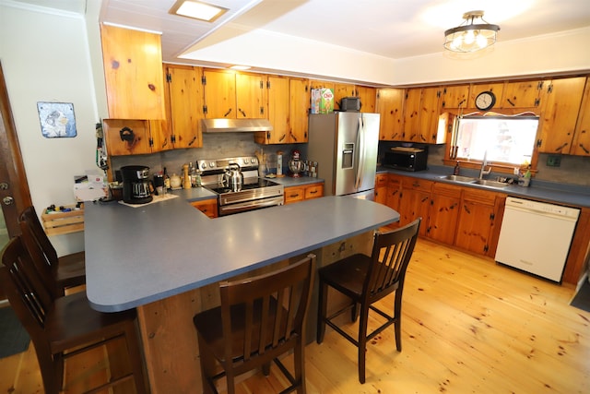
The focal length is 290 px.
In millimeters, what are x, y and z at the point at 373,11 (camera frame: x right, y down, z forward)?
(636, -1496, 2342)

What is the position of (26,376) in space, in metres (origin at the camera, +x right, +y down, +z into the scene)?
(-1.79, 1.19, 1.93)

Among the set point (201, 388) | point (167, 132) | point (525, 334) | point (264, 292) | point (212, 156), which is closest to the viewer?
point (264, 292)

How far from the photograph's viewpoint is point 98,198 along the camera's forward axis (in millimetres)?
2549

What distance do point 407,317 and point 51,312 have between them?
2.52m

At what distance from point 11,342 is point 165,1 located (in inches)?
107

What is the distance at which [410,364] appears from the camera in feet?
6.72

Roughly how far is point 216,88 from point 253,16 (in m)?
0.90

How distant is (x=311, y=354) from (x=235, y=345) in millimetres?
1023

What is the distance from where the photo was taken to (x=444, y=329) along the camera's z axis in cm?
241

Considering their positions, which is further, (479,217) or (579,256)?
(479,217)

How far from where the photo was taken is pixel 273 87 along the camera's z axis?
11.6 ft

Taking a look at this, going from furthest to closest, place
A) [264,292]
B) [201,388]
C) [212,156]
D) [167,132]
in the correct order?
1. [212,156]
2. [167,132]
3. [201,388]
4. [264,292]

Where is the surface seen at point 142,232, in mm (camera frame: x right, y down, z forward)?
(-968, 222, 1841)

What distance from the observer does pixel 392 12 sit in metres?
2.36

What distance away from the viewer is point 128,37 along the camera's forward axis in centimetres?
189

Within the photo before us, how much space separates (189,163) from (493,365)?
3345mm

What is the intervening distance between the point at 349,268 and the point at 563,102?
3.08 metres

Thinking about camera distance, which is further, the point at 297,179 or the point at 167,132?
the point at 297,179

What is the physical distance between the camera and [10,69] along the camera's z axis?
7.66 ft

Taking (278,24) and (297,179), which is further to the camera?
(297,179)

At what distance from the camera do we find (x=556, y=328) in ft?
8.07

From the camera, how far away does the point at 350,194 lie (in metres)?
3.97
